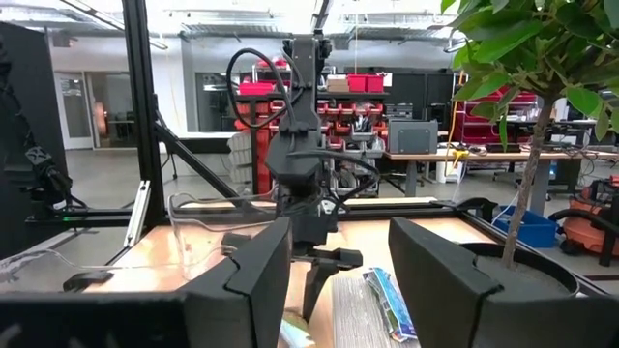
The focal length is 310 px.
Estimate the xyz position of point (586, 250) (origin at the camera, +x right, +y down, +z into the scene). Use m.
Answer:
(2.070, 0.568, 2.322)

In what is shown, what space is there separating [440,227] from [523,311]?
74.7 cm

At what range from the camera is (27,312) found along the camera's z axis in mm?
34

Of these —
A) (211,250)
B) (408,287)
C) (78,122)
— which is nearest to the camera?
(408,287)

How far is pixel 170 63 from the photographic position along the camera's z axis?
179.87 inches

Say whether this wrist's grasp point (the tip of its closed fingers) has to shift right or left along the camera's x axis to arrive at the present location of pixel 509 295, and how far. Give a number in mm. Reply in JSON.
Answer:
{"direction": "right", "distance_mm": 26}

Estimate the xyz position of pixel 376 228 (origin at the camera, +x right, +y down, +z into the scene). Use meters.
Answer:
(0.154, 0.125, 0.732)

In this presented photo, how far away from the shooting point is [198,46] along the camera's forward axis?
4631 millimetres

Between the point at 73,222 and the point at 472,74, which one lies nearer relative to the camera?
the point at 472,74

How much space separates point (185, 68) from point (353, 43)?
2503 millimetres

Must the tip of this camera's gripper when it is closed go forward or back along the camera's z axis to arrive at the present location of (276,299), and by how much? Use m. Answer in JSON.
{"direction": "back", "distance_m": 0.030}

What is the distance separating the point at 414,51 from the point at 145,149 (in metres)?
4.674

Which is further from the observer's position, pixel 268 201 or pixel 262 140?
pixel 262 140

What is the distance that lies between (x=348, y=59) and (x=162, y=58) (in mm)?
2712

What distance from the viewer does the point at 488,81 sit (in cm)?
27.3

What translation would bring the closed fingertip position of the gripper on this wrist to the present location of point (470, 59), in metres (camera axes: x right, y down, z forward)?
(0.132, -0.122, 0.168)

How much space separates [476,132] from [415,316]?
11.092 feet

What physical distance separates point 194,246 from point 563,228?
2861mm

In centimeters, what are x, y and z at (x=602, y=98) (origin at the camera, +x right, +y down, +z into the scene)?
(23.9, -6.3, 25.4)

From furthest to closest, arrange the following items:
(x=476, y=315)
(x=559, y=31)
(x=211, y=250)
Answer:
(x=211, y=250) > (x=559, y=31) > (x=476, y=315)

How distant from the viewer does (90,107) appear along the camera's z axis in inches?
177.43

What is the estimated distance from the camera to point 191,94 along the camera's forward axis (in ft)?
15.317

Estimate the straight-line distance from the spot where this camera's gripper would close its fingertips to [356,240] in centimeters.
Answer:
57.2

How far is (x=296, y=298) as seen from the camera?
438mm

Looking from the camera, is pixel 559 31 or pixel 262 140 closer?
pixel 559 31

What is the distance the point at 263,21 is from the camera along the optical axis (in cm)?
458.1

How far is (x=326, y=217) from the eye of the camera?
36.1 cm
